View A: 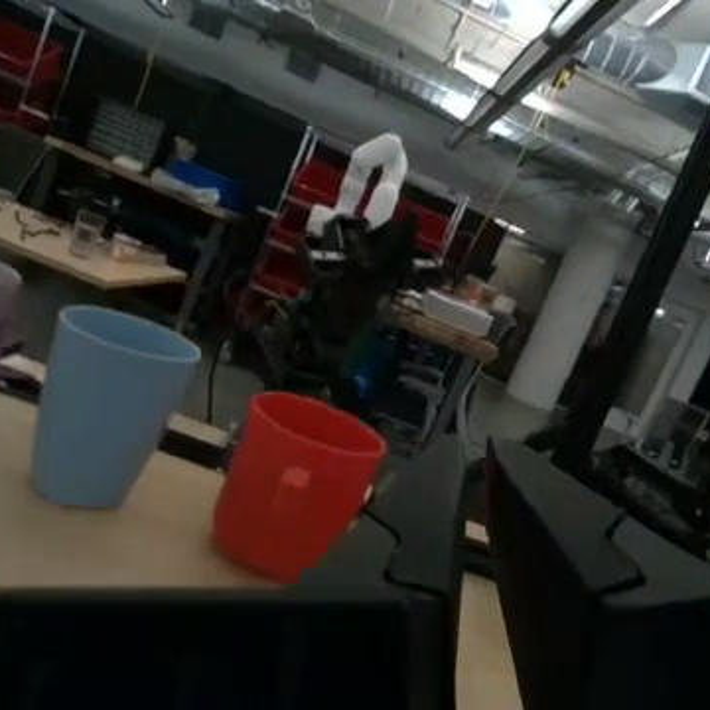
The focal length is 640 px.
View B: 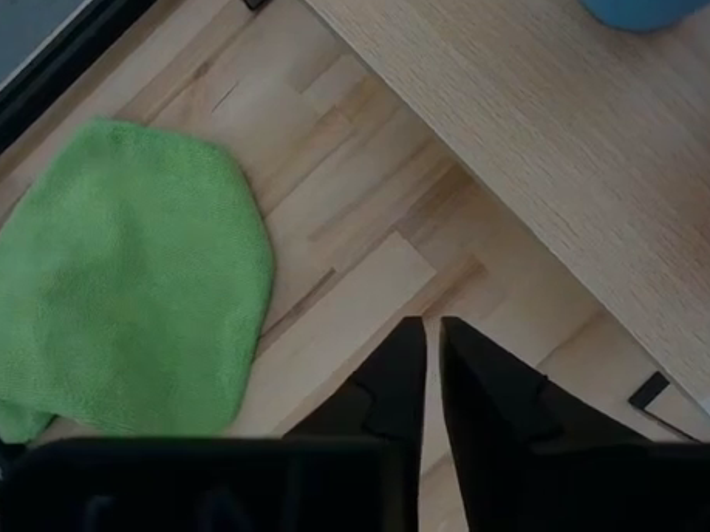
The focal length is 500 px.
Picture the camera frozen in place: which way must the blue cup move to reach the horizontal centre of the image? Left
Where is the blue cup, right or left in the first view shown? Left
